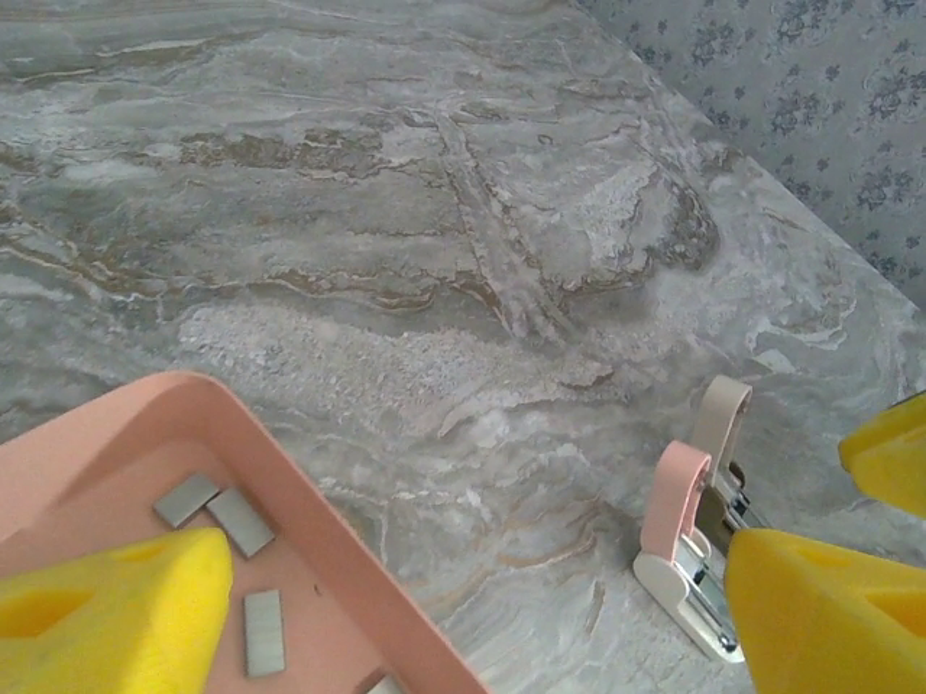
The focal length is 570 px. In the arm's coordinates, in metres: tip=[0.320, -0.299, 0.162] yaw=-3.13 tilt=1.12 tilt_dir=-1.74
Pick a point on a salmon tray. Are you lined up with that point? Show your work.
Salmon tray: pixel (311, 513)
Going straight down, the gripper lands at: (336, 671)
Error right in the image ≈ -0.021 m
Error up in the image ≈ 0.043 m
Image right, in the arm's axes = (cos(yaw), sin(yaw)) = (cos(-3.13), sin(-3.13)) = (-1.000, -0.012)
Image up, in the arm's axes = (-sin(yaw), cos(yaw)) = (0.012, -1.000)
Move = error right × image right + error up × image up = -0.021 × (-1.000, -0.012) + 0.043 × (0.012, -1.000) = (0.022, -0.043) m
New position = tip + move = (0.320, -0.299) + (0.022, -0.043) = (0.342, -0.342) m
Length of the move = √(0.022² + (-0.043)²) = 0.048 m
Lined up (within 0.02 m)? 0.048 ≥ 0.02, so no
